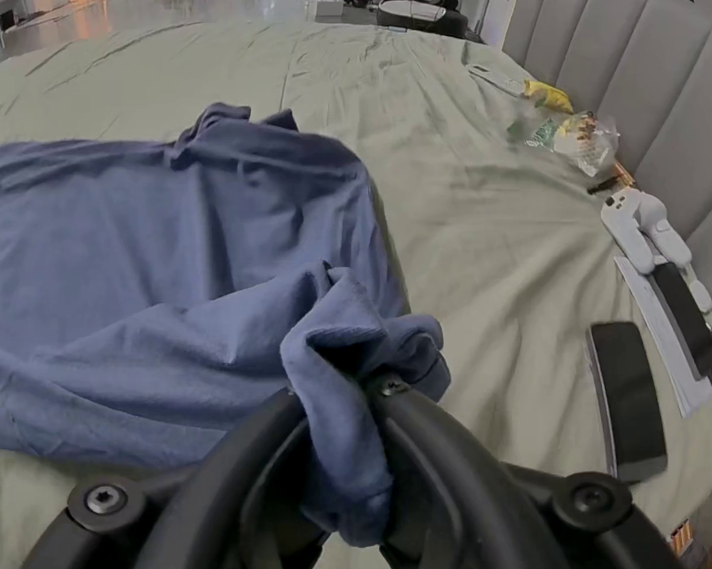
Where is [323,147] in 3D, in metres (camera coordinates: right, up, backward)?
(-0.033, 0.138, -0.314)

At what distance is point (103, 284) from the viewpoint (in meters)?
0.228

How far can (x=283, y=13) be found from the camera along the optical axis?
99.37 inches

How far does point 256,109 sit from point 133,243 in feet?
0.851

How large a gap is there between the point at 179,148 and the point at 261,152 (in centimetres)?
9.4

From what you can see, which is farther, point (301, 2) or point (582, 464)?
point (301, 2)

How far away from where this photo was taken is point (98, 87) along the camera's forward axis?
40.3 centimetres

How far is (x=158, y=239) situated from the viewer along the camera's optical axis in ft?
0.854

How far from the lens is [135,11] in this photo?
8.329 feet

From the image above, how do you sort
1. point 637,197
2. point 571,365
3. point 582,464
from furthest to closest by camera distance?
point 637,197, point 571,365, point 582,464

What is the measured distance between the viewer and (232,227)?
10.79 inches

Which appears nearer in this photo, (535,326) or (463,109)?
(535,326)

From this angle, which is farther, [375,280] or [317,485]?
[375,280]

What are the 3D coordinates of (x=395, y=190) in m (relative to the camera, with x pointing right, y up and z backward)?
(0.042, 0.098, -0.338)

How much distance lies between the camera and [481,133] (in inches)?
16.86

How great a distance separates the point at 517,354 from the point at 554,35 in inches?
30.34

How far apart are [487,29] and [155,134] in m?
3.301

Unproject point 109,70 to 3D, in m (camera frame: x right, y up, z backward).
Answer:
(-0.509, 0.409, -0.446)

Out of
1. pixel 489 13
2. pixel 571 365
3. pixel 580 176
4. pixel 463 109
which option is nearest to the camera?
pixel 571 365

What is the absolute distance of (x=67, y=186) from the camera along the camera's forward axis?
27.2cm

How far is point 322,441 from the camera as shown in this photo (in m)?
0.083

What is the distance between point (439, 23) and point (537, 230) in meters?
2.398

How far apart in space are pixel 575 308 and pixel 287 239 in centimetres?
28.1
